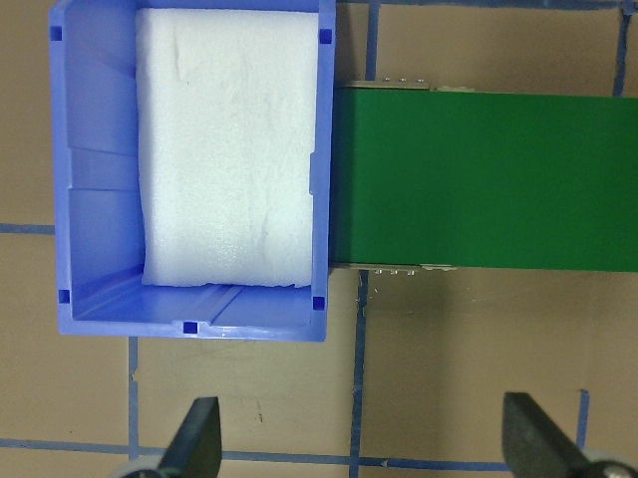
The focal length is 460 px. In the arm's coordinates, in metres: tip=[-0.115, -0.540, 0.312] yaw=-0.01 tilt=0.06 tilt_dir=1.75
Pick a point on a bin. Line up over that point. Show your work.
Bin: at (95, 150)
Where the gripper would land: (339, 278)
Error right in the image ≈ -0.197 m
Error up in the image ≈ 0.122 m
Image right, in the arm's axes = (cos(yaw), sin(yaw)) = (cos(-0.01), sin(-0.01)) = (1.000, -0.010)
Image up, in the arm's axes = (-sin(yaw), cos(yaw)) = (0.010, 1.000)
Move = error right × image right + error up × image up = -0.197 × (1.000, -0.010) + 0.122 × (0.010, 1.000) = (-0.196, 0.124) m
Target = tip + move = (-0.115, -0.540) + (-0.196, 0.124) = (-0.311, -0.416) m
Length of the move = √((-0.196)² + 0.124²) = 0.232 m
Lined up before moving (within 0.02 m)? 0.232 ≥ 0.02, so no
